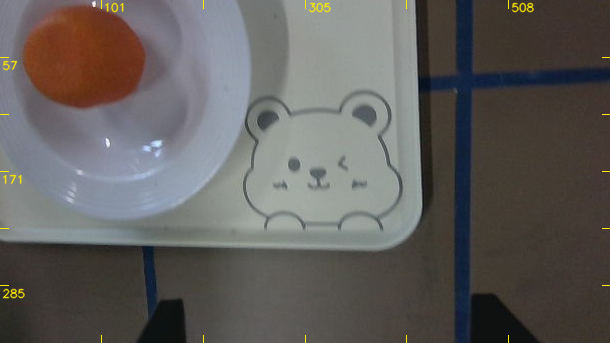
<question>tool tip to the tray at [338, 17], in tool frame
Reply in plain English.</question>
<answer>Go 0.021 metres to the right, 0.121 metres up and 0.173 metres forward.</answer>
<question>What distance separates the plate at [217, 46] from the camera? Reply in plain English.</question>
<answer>Somewhere near 0.329 metres.</answer>
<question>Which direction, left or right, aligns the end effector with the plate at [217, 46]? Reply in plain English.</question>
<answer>The answer is left.</answer>
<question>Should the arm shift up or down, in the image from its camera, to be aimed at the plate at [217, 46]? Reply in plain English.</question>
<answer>Up, as the camera sees it.</answer>
